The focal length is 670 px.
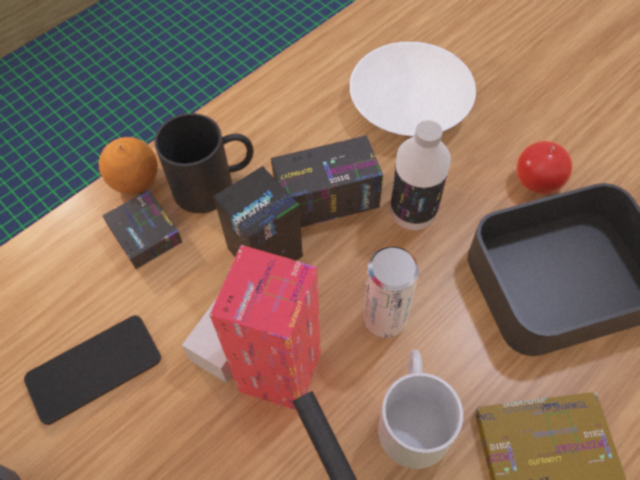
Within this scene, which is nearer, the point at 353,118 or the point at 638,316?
the point at 638,316

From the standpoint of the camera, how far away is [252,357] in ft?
2.101

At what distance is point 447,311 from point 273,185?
26.2cm

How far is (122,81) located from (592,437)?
1836 millimetres

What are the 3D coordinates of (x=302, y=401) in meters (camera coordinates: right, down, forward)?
(-0.016, 0.148, 0.612)

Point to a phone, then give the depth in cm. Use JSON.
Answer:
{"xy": [91, 369], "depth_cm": 77.4}

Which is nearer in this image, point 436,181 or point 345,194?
point 436,181

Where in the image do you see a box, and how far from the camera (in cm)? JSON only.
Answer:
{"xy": [260, 216], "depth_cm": 74.1}

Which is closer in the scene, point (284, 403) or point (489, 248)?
point (284, 403)

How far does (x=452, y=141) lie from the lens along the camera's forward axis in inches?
37.20

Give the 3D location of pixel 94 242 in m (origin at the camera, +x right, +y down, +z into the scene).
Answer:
(-0.295, 0.003, 0.870)

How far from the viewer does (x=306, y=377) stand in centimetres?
72.6

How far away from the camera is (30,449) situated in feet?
2.417

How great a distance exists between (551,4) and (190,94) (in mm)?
1282

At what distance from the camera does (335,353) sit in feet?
2.583

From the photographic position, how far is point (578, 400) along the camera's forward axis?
2.407 feet

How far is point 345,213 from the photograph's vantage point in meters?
0.877

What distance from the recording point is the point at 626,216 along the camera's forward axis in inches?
32.79

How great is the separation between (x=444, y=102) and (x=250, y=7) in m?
1.508
